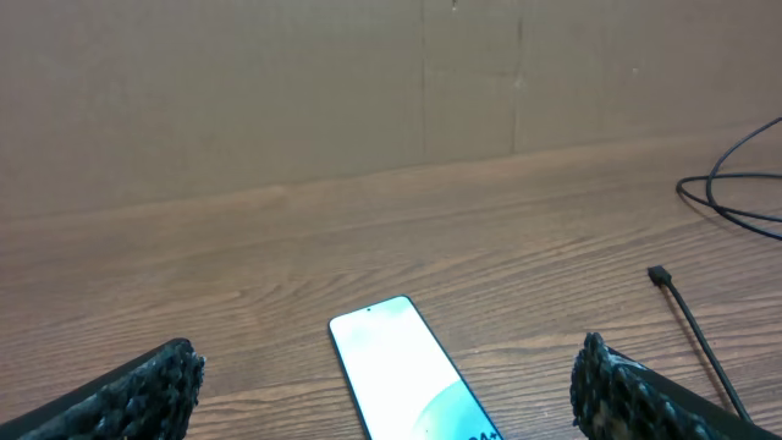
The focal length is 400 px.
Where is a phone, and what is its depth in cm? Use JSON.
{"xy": [413, 397], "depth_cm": 26.7}
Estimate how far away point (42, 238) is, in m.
0.519
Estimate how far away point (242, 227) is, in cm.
50.5
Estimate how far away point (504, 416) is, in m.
0.260
